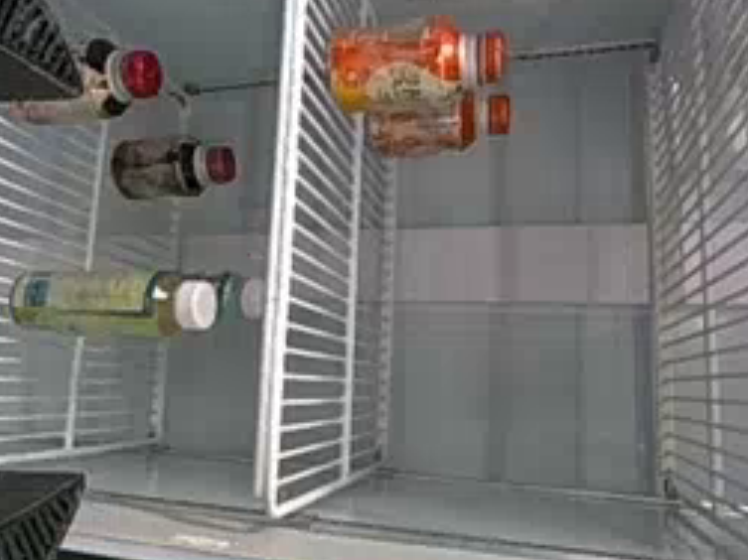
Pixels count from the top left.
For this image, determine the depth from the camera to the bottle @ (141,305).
0.523 meters
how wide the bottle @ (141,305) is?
0.047 meters
